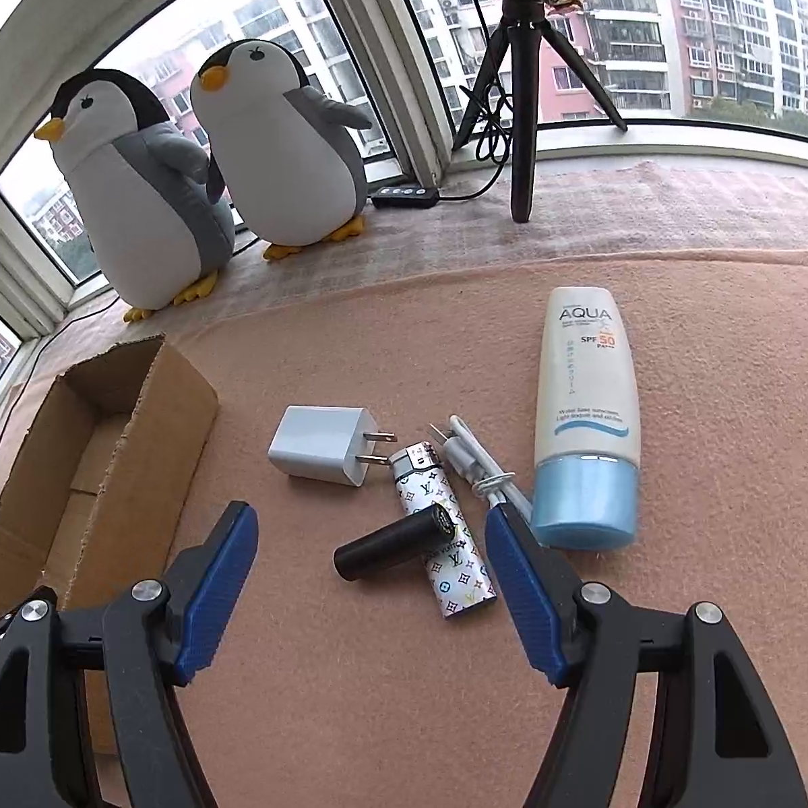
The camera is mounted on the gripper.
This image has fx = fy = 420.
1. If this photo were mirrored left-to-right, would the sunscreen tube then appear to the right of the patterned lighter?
No.
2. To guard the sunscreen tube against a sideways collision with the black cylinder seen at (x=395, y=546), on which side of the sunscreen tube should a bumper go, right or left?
Left.
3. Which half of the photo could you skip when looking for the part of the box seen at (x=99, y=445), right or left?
Right.
